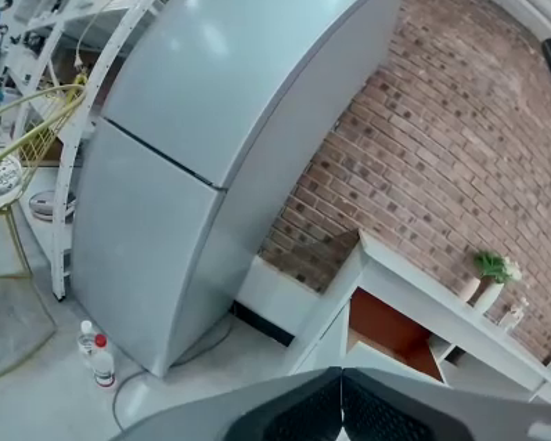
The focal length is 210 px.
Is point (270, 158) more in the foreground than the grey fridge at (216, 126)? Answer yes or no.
no
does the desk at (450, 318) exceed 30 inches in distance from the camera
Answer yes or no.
no
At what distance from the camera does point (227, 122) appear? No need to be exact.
roughly 16 inches
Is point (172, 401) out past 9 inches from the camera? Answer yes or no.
yes
